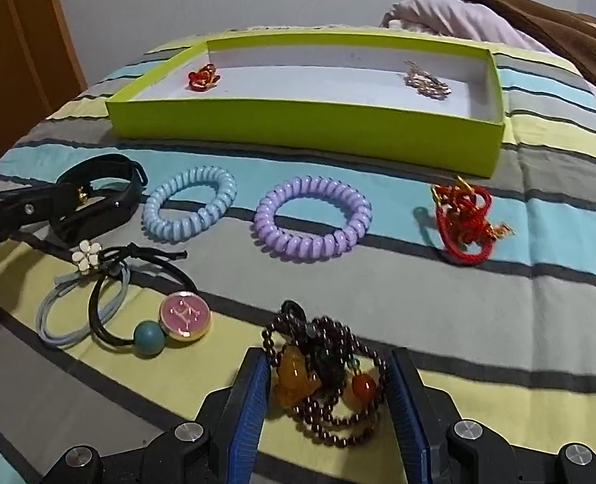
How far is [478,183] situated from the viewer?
0.610 feet

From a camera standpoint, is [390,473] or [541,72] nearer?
[390,473]

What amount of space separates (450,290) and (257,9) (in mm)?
1332

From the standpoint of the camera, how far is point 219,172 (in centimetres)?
21.1

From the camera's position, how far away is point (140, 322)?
137 millimetres

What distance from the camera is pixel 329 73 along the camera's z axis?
30.9 cm

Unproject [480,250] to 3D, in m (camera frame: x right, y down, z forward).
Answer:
(0.081, 0.003, 0.154)

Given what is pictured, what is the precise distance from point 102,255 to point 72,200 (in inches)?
2.16

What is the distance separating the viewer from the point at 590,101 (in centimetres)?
25.3

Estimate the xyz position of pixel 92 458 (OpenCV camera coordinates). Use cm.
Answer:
(-4.6, 4.6, 6.4)

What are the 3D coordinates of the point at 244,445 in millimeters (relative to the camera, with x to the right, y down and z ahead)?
(-13, 47, 79)

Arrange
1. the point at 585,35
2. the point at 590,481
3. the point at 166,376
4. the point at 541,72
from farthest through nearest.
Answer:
the point at 585,35 > the point at 541,72 > the point at 166,376 > the point at 590,481

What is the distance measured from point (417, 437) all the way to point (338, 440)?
41mm

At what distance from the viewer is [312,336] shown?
4.71 inches

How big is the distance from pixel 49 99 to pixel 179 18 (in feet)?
1.734

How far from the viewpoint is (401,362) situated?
103 millimetres

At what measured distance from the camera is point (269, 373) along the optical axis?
112 mm

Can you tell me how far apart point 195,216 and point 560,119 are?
262mm

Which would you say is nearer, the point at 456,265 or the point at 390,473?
the point at 390,473

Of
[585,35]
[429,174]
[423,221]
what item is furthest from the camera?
[585,35]

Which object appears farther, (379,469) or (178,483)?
(379,469)

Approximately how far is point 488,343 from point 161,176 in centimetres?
20.4

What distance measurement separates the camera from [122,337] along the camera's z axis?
145 millimetres
